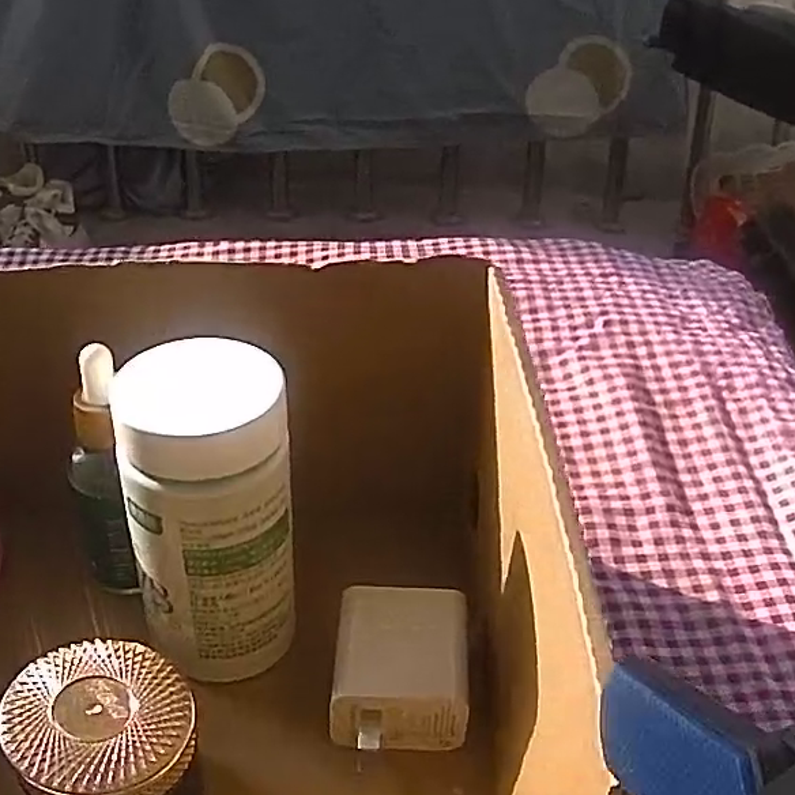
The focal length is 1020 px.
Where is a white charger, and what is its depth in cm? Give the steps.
Location: (400, 664)
Edge pixels: (333, 667), (466, 670)
Span in pixels = √((466 - 333)² + (670 - 667)²) = 133 px
Actual span ≈ 3.9 cm
Distance from the camera = focal length × actual span / span in pixels = 1020 × 3.9 / 133 = 29.9 cm
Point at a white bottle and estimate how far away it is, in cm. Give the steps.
Location: (214, 505)
Edge pixels: (126, 516), (291, 505)
Span in pixels = √((291 - 126)² + (516 - 505)²) = 165 px
Actual span ≈ 4.7 cm
Distance from the camera = focal length × actual span / span in pixels = 1020 × 4.7 / 165 = 29.1 cm
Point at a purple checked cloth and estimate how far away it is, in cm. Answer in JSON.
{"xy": [697, 424], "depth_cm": 41.8}
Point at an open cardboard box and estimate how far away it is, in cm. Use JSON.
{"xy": [541, 505], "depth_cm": 24.2}
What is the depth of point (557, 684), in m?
0.22
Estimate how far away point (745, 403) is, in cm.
42.6
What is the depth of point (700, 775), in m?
0.09
